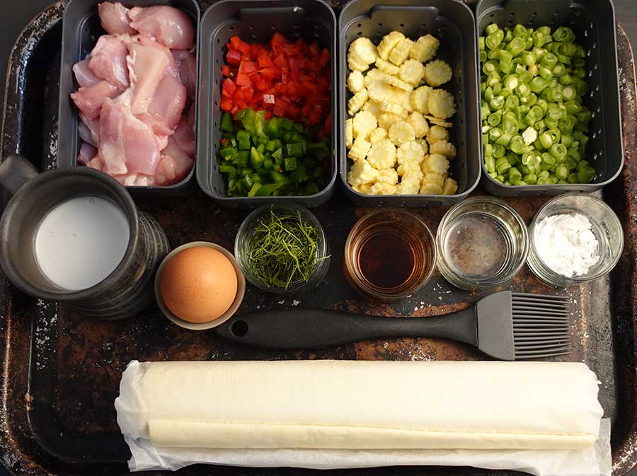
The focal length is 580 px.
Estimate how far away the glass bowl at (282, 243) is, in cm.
32.7
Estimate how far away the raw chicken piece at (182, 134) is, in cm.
34.2
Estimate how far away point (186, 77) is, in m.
0.349
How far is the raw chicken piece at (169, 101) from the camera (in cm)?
33.7
